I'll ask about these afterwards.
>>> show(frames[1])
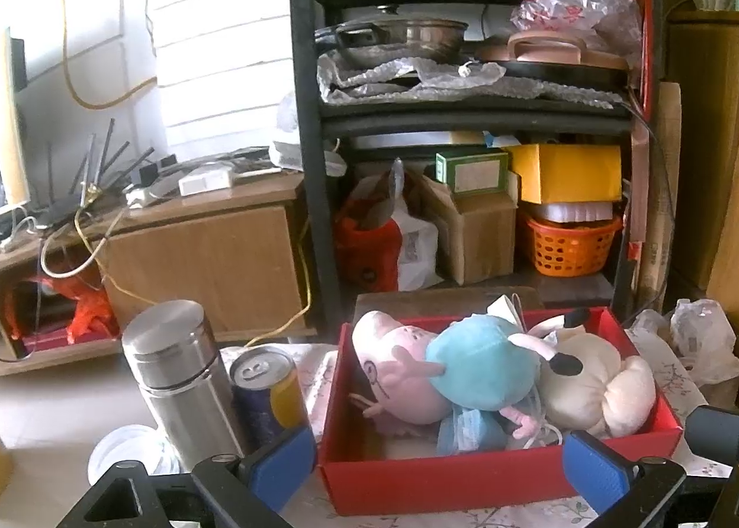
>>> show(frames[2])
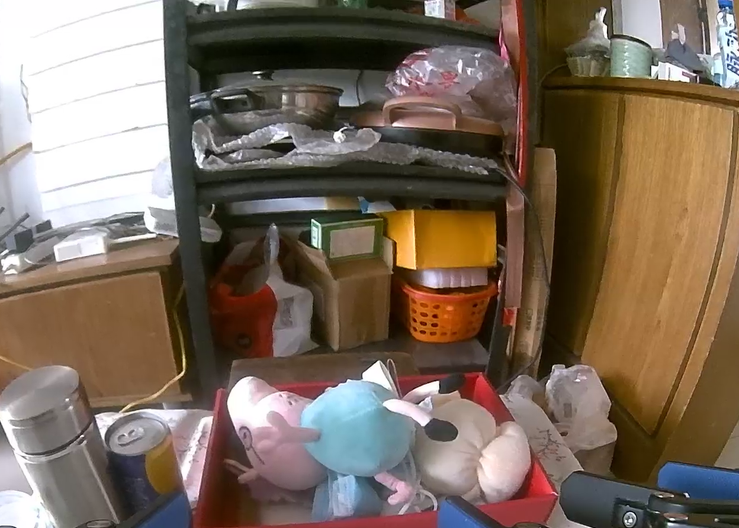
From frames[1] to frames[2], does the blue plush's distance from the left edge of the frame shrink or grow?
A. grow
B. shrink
B.
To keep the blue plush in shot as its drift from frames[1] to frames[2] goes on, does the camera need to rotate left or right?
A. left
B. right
A.
